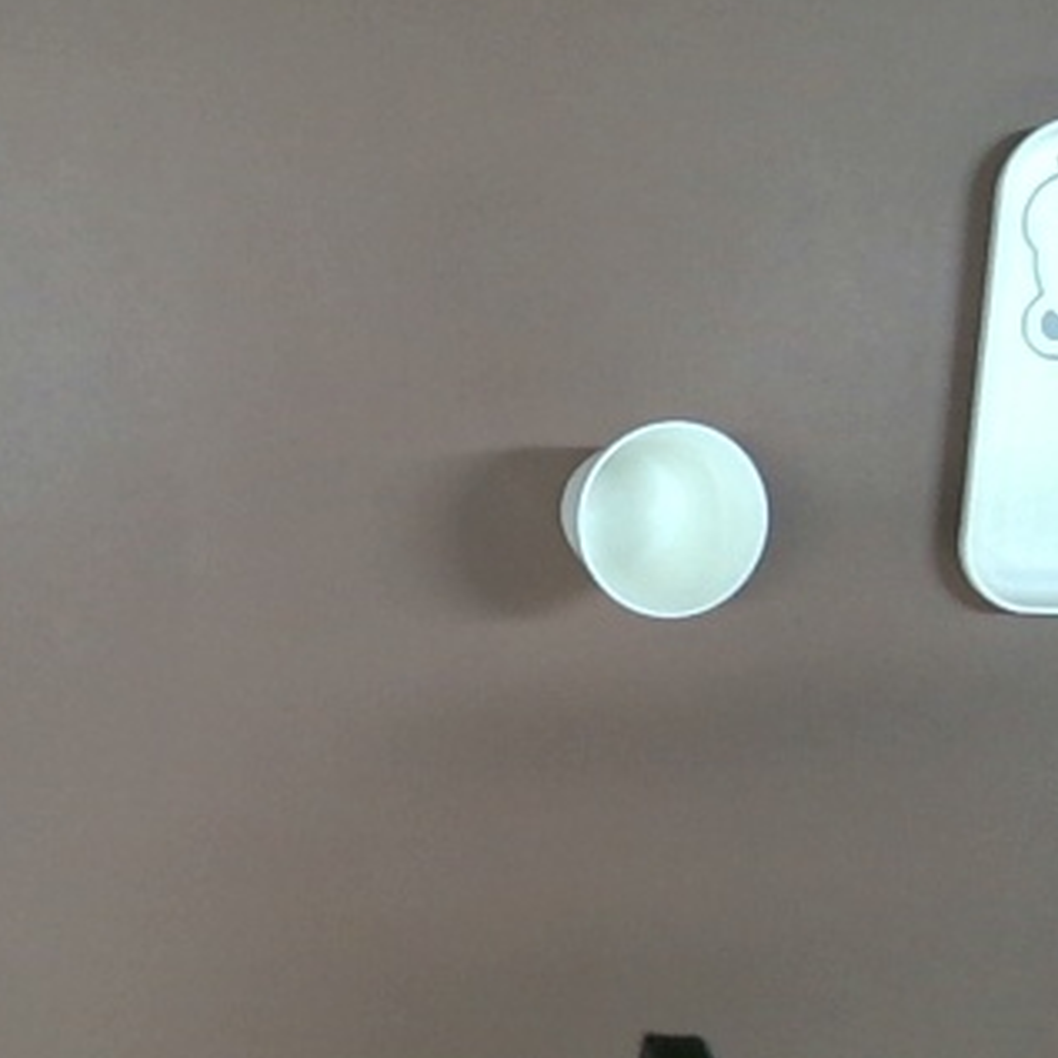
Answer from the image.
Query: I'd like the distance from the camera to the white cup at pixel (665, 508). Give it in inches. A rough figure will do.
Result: Approximately 23 inches.
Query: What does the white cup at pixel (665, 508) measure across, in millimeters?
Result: Approximately 87 millimeters.
